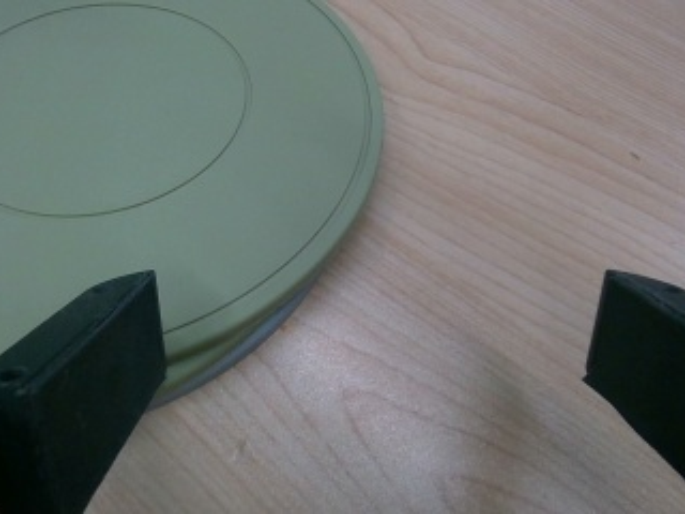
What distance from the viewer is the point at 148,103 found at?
0.127 meters

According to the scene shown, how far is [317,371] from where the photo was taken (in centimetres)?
11.4

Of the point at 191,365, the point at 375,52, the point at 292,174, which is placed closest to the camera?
the point at 191,365

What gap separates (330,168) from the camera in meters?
0.129

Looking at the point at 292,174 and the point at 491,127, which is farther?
the point at 491,127

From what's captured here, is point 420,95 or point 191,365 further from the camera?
point 420,95

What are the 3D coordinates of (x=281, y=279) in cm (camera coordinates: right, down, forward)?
(-1.5, 0.6, 11.4)

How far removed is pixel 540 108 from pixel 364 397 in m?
0.121

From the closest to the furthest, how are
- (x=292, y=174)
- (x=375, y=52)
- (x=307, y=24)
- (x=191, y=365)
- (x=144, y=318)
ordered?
1. (x=144, y=318)
2. (x=191, y=365)
3. (x=292, y=174)
4. (x=307, y=24)
5. (x=375, y=52)

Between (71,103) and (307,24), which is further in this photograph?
(307,24)

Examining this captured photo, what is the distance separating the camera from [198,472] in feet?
0.331

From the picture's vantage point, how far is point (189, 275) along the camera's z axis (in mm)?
111

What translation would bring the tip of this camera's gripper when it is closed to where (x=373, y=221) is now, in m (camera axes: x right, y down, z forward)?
(0.002, -0.017, 0.024)

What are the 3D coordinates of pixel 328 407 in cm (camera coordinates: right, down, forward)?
(-0.3, 3.6, 11.0)

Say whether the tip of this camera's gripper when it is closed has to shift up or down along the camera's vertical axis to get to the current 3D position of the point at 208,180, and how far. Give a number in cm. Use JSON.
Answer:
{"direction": "up", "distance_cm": 2.7}

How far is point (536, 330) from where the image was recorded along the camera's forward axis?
12.5 cm

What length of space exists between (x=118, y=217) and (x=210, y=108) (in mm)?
48

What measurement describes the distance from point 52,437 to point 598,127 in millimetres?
179

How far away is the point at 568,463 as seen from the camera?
109 mm

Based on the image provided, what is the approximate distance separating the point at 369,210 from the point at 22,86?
0.099m

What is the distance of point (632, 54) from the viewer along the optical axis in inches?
7.33

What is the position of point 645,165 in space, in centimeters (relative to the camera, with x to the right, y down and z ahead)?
(10.2, -3.1, 15.7)

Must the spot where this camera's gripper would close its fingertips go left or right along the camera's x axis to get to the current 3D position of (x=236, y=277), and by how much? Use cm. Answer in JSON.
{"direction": "left", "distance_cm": 3.3}

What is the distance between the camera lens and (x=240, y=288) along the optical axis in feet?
0.365

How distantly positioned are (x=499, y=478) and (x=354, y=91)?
11.3 centimetres

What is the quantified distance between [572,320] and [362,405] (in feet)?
0.206

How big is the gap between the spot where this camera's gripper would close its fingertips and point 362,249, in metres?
0.021
